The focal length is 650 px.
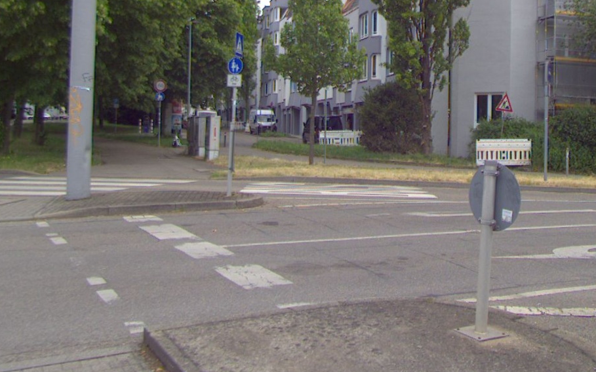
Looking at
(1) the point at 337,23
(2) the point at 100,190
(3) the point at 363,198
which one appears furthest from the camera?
(1) the point at 337,23

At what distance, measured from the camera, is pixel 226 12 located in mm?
36034

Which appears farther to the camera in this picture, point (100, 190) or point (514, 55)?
point (514, 55)

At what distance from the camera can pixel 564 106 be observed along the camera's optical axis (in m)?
24.2

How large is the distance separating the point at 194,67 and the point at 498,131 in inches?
705

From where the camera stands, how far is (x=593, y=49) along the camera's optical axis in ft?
91.4

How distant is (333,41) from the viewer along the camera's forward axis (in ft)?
64.7

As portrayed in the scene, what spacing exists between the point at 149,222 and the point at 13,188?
3958 mm

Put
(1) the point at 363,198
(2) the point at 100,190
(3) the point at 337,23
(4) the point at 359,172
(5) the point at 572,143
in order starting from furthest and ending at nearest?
(5) the point at 572,143 > (3) the point at 337,23 > (4) the point at 359,172 > (1) the point at 363,198 > (2) the point at 100,190

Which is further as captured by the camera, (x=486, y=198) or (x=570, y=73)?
(x=570, y=73)

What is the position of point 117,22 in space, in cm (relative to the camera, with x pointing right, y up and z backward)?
(-588, 519, -2140)

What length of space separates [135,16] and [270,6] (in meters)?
58.0

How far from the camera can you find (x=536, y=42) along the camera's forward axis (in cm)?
2885

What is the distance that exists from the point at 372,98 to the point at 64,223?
20.7 m

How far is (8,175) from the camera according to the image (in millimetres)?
12853

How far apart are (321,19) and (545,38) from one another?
575 inches

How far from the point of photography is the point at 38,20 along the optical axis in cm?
1625

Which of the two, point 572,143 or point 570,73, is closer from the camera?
point 572,143

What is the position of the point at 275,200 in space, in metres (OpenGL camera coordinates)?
(-0.34, -0.21, -10.59)

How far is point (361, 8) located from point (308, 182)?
31.3 metres

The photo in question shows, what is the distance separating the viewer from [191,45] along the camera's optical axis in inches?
1415

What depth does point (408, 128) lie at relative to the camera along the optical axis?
27.3 meters

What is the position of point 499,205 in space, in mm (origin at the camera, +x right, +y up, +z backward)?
(1263, -118, -3979)
